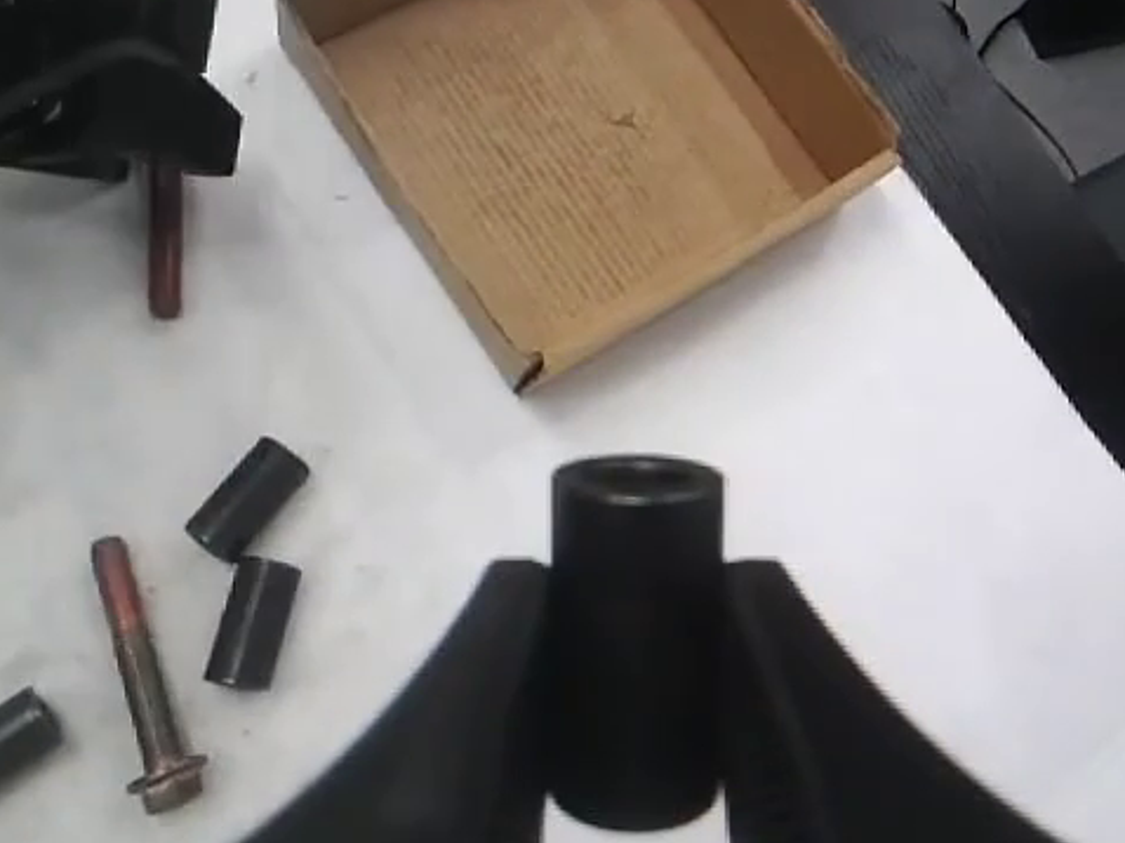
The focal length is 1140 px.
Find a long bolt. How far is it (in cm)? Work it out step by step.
Pixel: (172, 773)
Edge pixels: (136, 580), (172, 808)
Size in the image = √((172 - 136)² + (808 - 580)²) = 231 px
Actual size ≈ 6.2 cm
Distance = focal length · actual size / size in the image = 1140 · 6.2 / 231 = 30.6 cm
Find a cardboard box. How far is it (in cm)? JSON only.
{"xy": [596, 102], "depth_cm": 42.1}
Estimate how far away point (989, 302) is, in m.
0.434
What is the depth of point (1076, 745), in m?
0.381
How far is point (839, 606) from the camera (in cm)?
37.8
